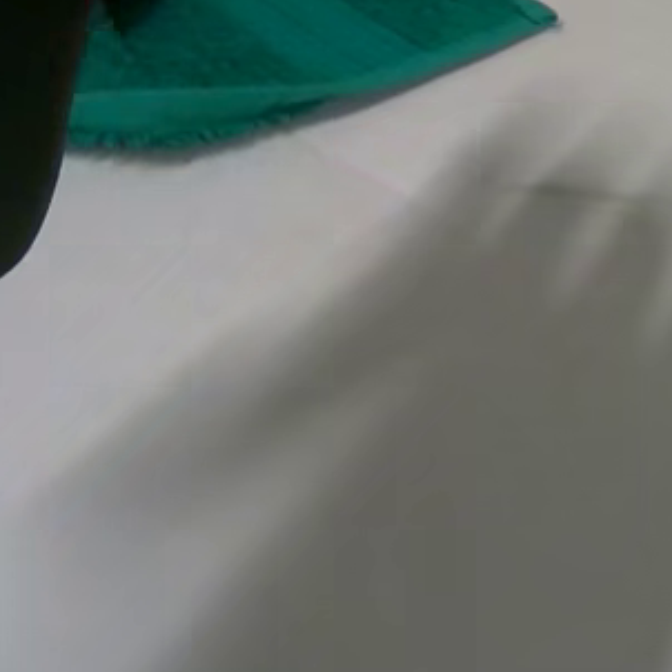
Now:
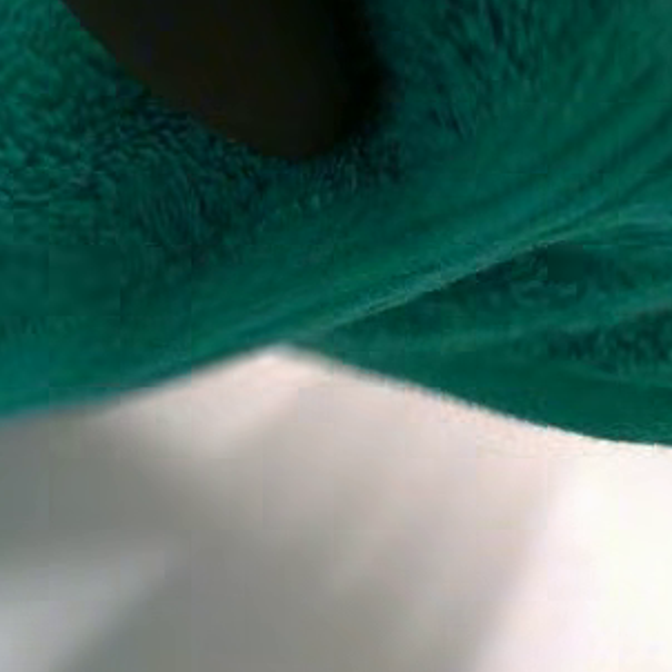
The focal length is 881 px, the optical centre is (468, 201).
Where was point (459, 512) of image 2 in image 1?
out of view
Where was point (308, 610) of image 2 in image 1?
out of view
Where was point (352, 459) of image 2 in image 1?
out of view
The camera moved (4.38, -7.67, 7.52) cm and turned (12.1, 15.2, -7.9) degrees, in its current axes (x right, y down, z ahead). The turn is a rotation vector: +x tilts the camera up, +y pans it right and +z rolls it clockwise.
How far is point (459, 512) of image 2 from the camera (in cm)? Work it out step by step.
Match in image 1: out of view, so can't triangulate
Depth ≈ 30.1 cm
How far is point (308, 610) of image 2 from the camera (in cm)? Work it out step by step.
Match in image 1: out of view, so can't triangulate
Depth ≈ 24.2 cm
